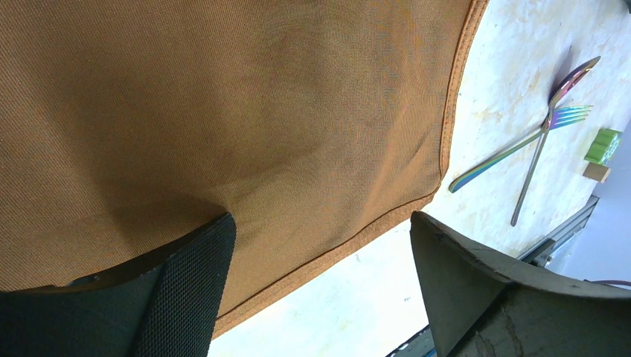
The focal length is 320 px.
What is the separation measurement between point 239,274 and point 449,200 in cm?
19.1

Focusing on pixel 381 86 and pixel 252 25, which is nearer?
pixel 252 25

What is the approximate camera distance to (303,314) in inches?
8.68

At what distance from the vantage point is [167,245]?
103mm

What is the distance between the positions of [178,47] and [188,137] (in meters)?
0.03

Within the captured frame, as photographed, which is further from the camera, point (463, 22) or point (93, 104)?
point (463, 22)

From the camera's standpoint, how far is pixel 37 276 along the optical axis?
11.4cm

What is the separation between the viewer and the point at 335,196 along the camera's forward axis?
0.619 ft

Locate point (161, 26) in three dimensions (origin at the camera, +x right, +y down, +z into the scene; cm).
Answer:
(-5.3, -5.0, 10.5)

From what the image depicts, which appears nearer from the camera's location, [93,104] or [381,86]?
[93,104]

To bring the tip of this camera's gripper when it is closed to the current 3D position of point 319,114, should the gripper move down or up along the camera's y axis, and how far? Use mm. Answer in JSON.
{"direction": "up", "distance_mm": 51}

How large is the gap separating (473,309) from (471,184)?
0.23 m

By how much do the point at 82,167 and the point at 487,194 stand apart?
33.0cm

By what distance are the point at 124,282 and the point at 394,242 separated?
210mm

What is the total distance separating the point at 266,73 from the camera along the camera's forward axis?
0.13 metres

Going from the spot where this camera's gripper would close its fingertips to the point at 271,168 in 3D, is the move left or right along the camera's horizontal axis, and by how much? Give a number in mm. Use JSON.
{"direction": "left", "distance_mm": 23}

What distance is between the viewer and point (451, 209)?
288 mm

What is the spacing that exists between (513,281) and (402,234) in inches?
7.30

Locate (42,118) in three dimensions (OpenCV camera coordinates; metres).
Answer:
(-0.085, -0.018, 0.097)

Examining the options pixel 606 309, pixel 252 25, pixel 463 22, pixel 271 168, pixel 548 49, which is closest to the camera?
pixel 606 309

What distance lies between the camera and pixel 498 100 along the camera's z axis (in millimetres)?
257

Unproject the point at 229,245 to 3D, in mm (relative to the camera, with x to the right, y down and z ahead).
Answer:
(-40, 29, 142)

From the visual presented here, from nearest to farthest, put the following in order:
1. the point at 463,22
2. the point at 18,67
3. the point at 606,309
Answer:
1. the point at 606,309
2. the point at 18,67
3. the point at 463,22

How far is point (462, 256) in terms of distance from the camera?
3.67 inches

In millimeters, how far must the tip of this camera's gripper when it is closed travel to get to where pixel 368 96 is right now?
72

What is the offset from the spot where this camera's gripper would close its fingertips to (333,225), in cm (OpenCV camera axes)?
(0.8, 1.0, 5.0)

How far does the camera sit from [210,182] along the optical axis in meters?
0.14
